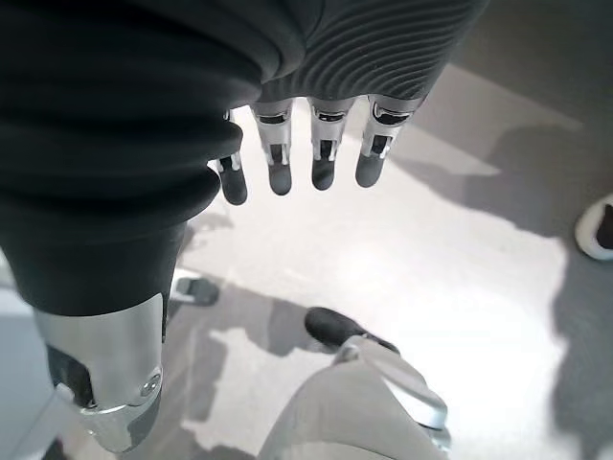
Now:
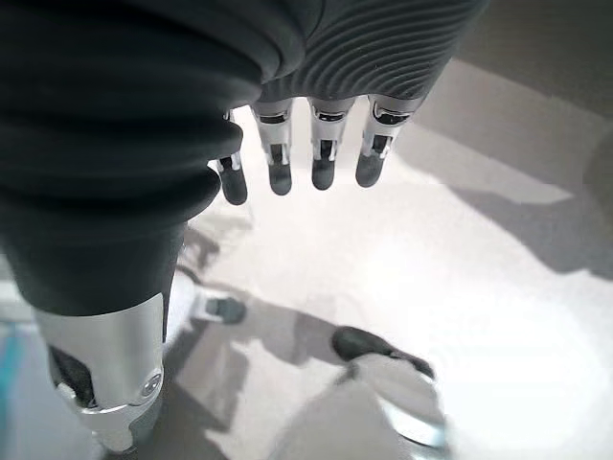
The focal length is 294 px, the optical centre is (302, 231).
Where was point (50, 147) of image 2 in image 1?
on the gripper
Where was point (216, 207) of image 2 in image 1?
hidden
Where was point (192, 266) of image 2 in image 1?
hidden
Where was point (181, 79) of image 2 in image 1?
on the gripper
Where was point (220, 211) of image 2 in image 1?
hidden
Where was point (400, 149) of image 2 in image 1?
hidden
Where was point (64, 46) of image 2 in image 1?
on the gripper
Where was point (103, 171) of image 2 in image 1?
on the gripper
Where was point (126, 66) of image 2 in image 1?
on the gripper
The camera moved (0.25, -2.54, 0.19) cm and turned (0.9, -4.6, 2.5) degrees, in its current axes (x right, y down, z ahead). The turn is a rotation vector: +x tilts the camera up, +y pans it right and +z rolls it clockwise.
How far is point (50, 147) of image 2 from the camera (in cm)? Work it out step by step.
Match in image 1: it moves with the camera, so can't triangulate
Estimated depth ≈ 4.8 cm
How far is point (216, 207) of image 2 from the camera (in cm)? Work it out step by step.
Match in image 1: hidden, so can't triangulate
Estimated depth ≈ 69.8 cm
